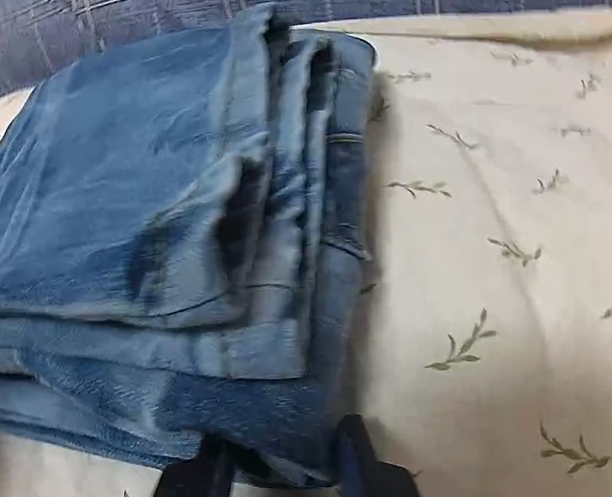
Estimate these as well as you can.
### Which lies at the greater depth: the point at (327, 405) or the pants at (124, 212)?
the pants at (124, 212)

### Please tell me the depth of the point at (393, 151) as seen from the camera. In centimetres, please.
22.1 centimeters

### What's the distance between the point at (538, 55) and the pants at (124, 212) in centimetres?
28.7 centimeters

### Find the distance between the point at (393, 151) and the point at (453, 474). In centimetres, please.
15.1 centimeters

